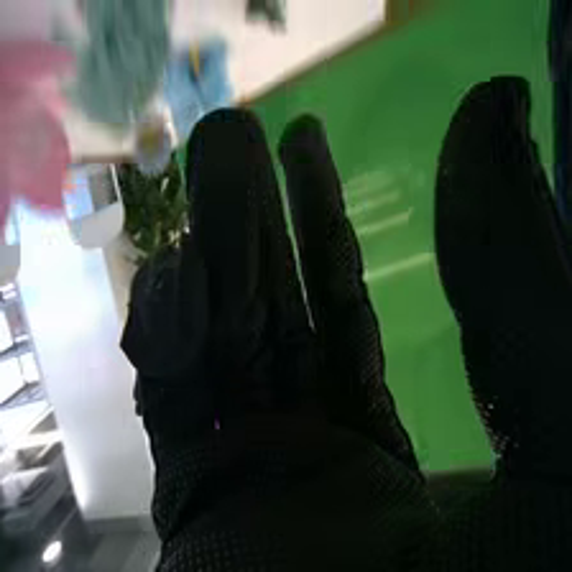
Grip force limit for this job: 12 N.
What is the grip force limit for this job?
The grip force limit is 12 N.
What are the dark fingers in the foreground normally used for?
They are used for gripping and holding objects.
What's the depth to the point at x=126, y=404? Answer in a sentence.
Relative to the camera, the point at x=126, y=404 sits at a depth of 8.7 feet.
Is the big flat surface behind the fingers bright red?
No, it's green.
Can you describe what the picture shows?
Dark, textured gripper fingers are in front of a green surface, with blurry pink, teal and blue shapes, some leafy greenery and a bright room in the background.
